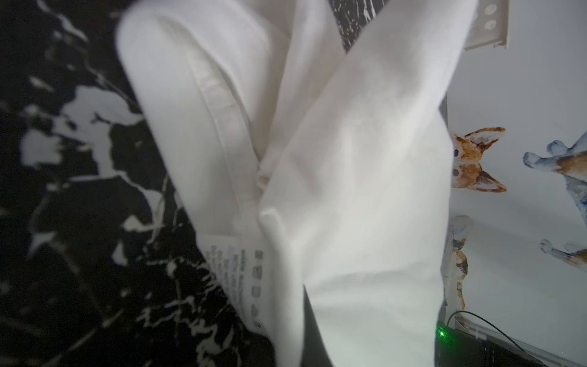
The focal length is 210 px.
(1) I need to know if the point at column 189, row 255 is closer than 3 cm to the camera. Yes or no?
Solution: No
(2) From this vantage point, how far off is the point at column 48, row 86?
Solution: About 4.8 cm
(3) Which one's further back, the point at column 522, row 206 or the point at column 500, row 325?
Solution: The point at column 500, row 325
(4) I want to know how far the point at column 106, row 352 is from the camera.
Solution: About 5.6 cm
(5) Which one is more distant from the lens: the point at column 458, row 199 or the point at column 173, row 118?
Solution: The point at column 458, row 199
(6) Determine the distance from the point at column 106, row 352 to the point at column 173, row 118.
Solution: About 6.5 cm
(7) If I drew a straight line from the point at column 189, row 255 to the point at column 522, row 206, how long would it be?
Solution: About 67.9 cm
